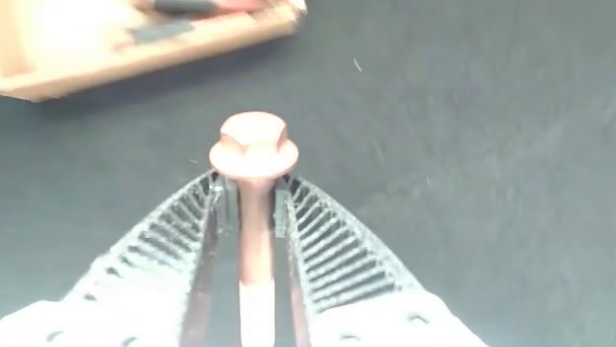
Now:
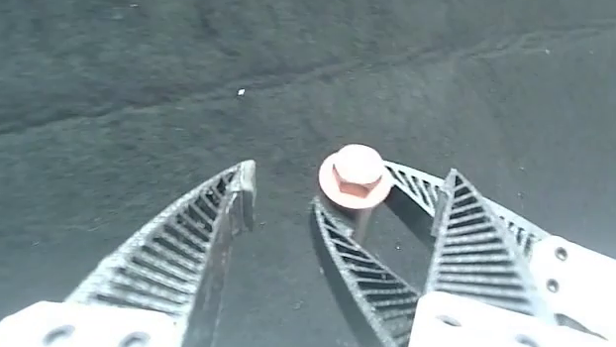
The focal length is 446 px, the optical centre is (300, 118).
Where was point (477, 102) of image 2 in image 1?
[585, 197]
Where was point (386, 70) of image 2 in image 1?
[471, 176]
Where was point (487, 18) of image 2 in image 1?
[600, 81]
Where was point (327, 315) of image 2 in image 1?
out of view
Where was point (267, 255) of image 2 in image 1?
out of view
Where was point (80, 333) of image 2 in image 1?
on the gripper
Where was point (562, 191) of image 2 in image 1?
out of view
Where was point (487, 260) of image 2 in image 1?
on the gripper
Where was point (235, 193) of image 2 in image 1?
on the gripper
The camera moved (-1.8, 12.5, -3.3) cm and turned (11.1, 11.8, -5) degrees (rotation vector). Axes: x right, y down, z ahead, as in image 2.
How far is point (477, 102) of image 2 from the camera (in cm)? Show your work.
In image 1: (585, 197)
Lens distortion: small
Without the rotation = (585, 197) rotated by (-11.1, -11.8, 5) degrees = (470, 298)
Parallax in y = 298 - 102 = 196 px
Pixels from centre = 298 - 118 = 180 px
Depth = (focal length * move down - pixels from centre * move ahead) / parallax = (446 * 12.5 - 180 * (-3.3)) / 196 = (5575 - (-594)) / 196 = 6169 / 196 = 31.5 cm
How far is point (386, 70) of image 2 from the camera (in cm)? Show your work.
In image 1: (471, 176)
Lens distortion: small
Without the rotation = (471, 176) rotated by (-11.1, -11.8, 5) degrees = (368, 273)
Parallax in y = 273 - 70 = 203 px
Pixels from centre = 273 - 118 = 155 px
Depth = (focal length * move down - pixels from centre * move ahead) / parallax = (446 * 12.5 - 155 * (-3.3)) / 203 = (5575 - (-511.5)) / 203 = 6086.5 / 203 = 30.0 cm
